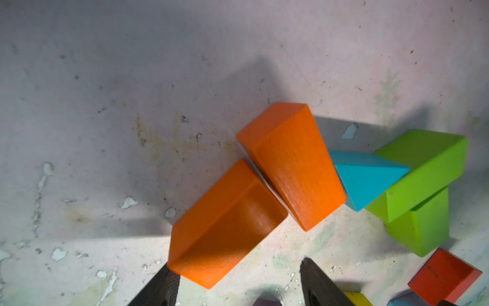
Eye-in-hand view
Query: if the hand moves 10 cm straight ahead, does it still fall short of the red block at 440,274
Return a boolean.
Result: False
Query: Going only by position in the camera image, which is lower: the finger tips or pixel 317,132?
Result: The finger tips
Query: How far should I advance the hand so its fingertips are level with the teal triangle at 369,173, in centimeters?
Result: 1.8 cm
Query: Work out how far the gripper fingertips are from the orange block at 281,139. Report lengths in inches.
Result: 2.6 in
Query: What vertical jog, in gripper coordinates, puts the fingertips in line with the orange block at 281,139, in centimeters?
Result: Up by 6.2 cm
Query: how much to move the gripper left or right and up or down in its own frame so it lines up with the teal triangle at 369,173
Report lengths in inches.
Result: Right by 2.8 in, up by 1.5 in
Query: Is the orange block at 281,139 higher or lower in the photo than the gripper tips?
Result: Higher
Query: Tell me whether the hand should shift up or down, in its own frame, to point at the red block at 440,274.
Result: Down
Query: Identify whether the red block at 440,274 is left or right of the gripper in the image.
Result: Right
